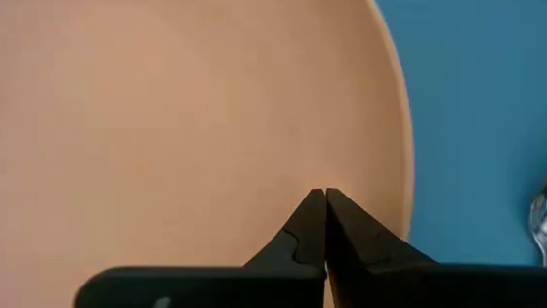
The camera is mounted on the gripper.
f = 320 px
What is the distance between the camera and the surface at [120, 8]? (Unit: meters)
Estimated at 0.157 meters.
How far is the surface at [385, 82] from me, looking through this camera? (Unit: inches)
Estimated at 4.6 inches.
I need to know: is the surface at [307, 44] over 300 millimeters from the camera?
No
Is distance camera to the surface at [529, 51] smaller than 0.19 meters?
Yes
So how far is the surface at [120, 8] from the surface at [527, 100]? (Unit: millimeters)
Roughly 196 millimeters in a straight line.
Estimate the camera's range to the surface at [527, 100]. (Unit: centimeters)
Roughly 13.6 centimeters from the viewpoint.
